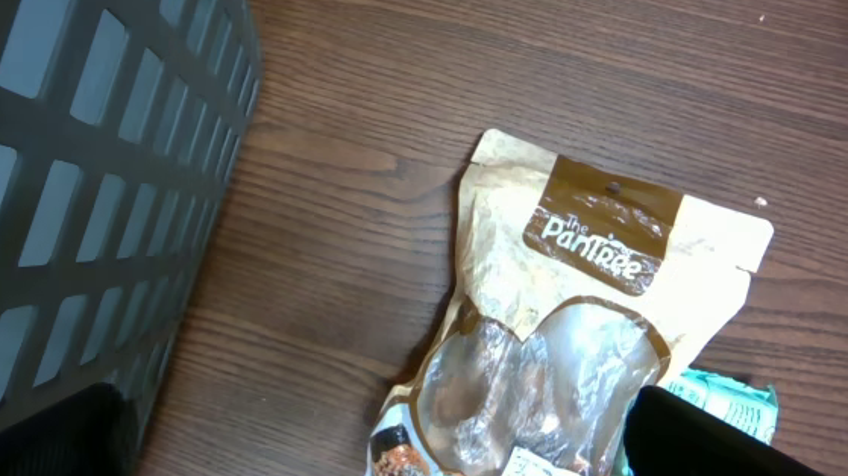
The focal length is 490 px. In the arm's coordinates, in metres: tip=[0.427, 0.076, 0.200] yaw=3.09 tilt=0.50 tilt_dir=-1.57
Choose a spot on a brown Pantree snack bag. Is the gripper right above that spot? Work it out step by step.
Brown Pantree snack bag: at (607, 263)
Where the gripper would land: (372, 310)
Gap right in the picture ≈ 0.125 m
Gap up in the picture ≈ 0.029 m
Picture right, in the arm's axes = (cos(yaw), sin(yaw)) = (cos(3.09), sin(3.09)) = (-0.999, 0.052)
Picture up, in the arm's axes = (-sin(yaw), cos(yaw)) = (-0.052, -0.999)
Move = gap right · picture right + gap up · picture up = 0.125 · (-0.999, 0.052) + 0.029 · (-0.052, -0.999) = (-0.126, -0.022) m
Goal = tip + move = (0.427, 0.076) + (-0.126, -0.022) = (0.301, 0.054) m
Length of the move = √((-0.126)² + (-0.022)²) = 0.128 m
Lined up (within 0.02 m)? 0.128 ≥ 0.02, so no
